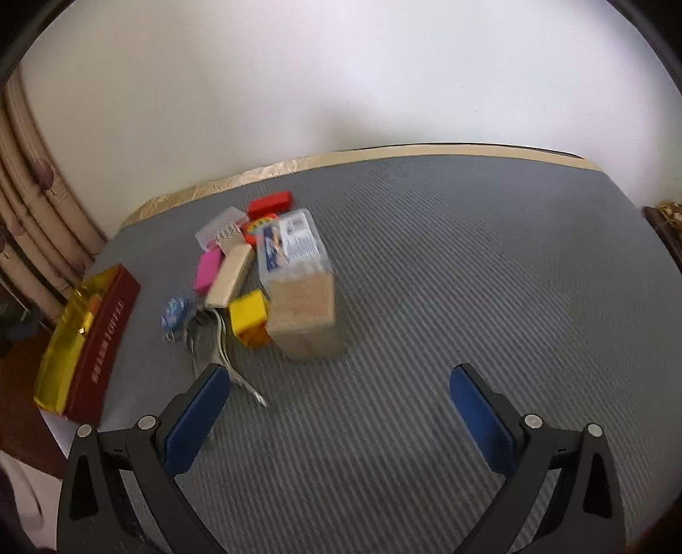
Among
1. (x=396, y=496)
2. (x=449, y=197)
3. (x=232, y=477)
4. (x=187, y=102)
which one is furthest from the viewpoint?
(x=187, y=102)

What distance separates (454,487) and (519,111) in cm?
52.3

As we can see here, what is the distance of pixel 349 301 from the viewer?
210 mm

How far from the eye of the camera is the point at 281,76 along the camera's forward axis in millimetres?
319

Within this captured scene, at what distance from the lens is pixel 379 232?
0.253 m

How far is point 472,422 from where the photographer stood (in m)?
0.079

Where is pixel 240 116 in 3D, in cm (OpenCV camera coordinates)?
(-18.0, -31.3, 37.7)

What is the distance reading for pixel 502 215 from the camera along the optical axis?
0.759 feet

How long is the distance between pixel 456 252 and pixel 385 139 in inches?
11.40

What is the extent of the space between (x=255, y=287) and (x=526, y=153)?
0.453 m

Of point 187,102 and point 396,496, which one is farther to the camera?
point 187,102

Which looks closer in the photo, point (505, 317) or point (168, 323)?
point (505, 317)

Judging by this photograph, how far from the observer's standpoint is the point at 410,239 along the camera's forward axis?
23.8cm

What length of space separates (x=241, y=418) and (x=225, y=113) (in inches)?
19.11

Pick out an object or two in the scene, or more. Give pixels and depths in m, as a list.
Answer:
- tan box (305,315): 0.157 m

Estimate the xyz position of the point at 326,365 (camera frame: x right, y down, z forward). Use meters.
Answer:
(-0.009, 0.055, 0.179)

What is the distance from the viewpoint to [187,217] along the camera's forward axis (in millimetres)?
403

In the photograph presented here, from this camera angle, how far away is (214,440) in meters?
0.155
